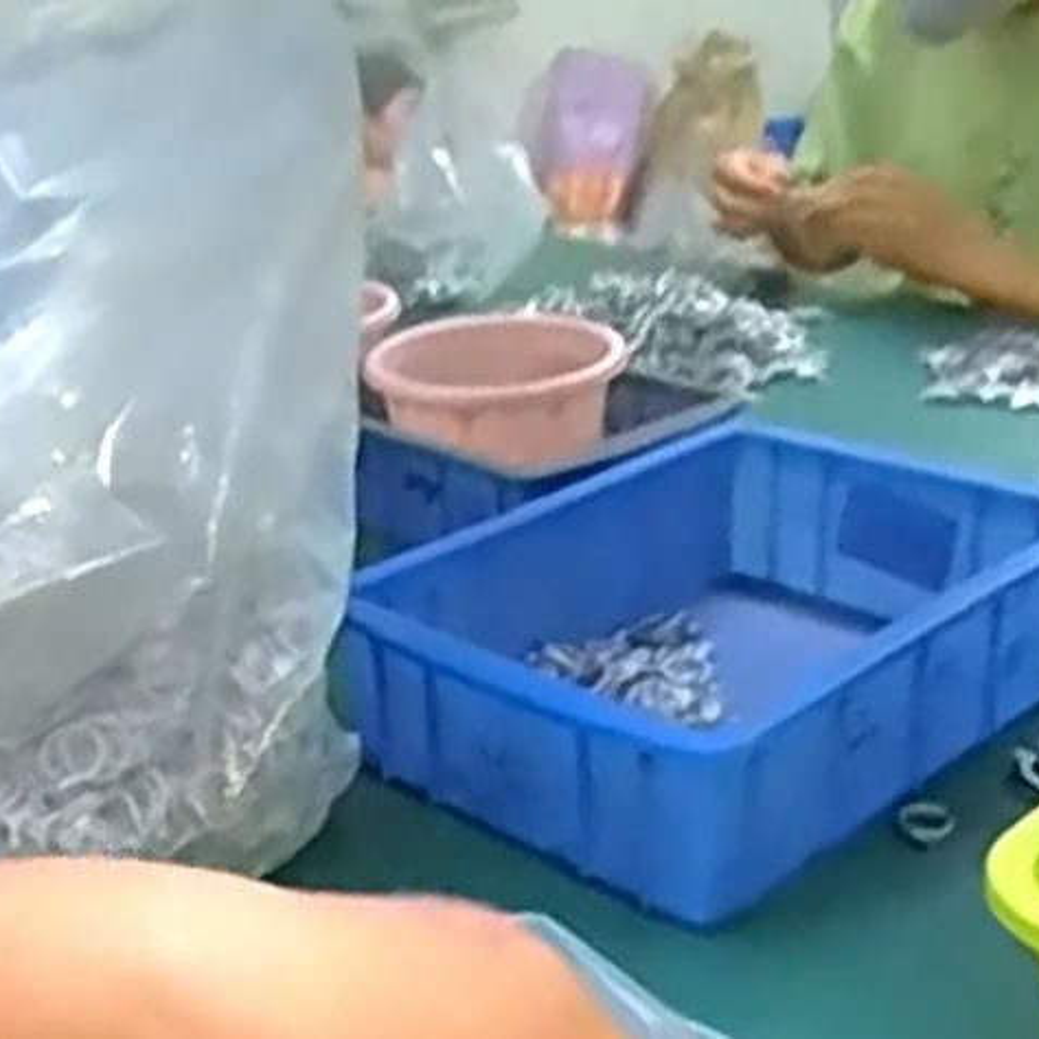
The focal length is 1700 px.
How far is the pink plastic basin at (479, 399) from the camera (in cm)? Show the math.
Endpoints: (362, 364), (621, 372)
Real size ≈ 15.0 cm
Apparent size = √((621 - 362)² + (372 - 364)²) = 259 px
Distance = focal length · real size / apparent size = 1700 · 15.0 / 259 = 98.5 cm
